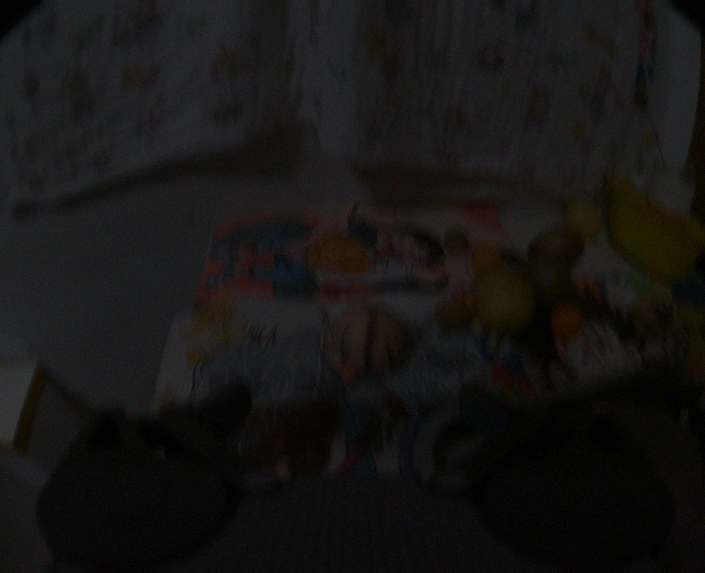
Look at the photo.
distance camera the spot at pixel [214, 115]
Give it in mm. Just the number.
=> 261
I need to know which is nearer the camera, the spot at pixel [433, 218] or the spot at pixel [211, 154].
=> spot at pixel [211, 154]
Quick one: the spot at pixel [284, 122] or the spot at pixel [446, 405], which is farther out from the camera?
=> spot at pixel [284, 122]
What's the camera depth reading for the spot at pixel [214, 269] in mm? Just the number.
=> 315
